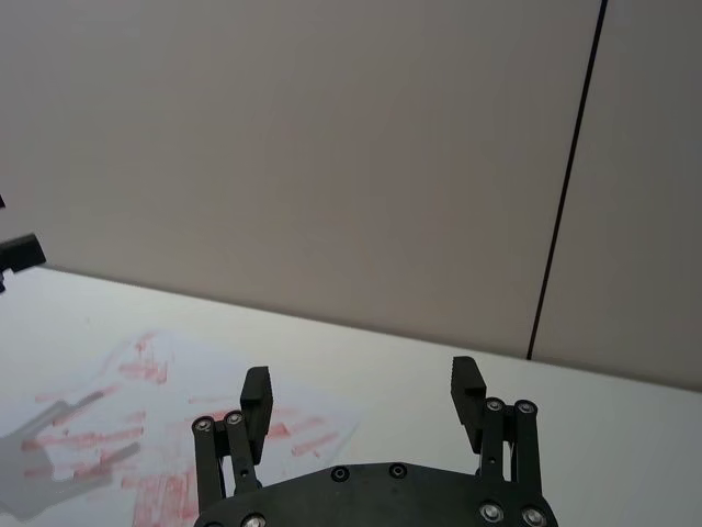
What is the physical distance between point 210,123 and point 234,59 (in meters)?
0.07

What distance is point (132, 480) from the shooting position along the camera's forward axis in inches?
12.99

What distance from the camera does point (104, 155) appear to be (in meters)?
0.54

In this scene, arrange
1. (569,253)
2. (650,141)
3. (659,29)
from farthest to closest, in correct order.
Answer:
(569,253), (650,141), (659,29)

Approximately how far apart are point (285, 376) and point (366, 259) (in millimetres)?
157

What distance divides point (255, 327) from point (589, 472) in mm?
365

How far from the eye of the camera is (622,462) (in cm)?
35.6

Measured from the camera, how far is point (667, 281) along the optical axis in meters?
0.42

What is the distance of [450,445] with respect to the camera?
368 millimetres

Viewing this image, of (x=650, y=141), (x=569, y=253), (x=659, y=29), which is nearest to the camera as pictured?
(x=659, y=29)

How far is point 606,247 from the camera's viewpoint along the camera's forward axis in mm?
420

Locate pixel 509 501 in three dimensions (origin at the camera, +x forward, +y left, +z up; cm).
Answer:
(10.1, -3.7, -5.6)

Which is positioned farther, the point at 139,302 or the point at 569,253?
the point at 139,302

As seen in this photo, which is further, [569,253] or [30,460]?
[569,253]

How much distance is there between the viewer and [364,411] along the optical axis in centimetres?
40.1

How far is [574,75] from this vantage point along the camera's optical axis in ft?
1.22

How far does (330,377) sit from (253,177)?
239 mm

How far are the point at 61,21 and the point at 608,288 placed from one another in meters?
0.65

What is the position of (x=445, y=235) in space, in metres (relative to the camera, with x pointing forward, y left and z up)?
(0.461, -0.099, 0.030)

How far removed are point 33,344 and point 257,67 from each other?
388mm

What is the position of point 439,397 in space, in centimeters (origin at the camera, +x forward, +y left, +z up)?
(41.8, -8.3, -13.0)

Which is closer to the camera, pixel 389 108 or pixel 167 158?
pixel 389 108

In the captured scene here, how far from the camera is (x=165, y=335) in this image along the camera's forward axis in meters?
0.49
